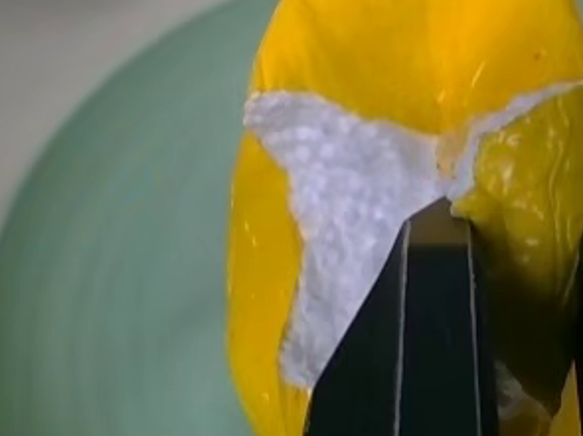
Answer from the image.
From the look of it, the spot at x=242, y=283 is 12.5 centimetres from the camera.
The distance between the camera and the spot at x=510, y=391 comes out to 8.5 centimetres.
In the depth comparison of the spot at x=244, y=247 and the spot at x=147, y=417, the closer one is the spot at x=244, y=247.
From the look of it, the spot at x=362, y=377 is 6.7 centimetres from the camera.
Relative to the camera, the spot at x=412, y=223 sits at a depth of 8.5 centimetres.
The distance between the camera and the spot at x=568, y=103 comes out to 8.7 centimetres.
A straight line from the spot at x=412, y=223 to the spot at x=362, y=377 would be 2.4 centimetres long.
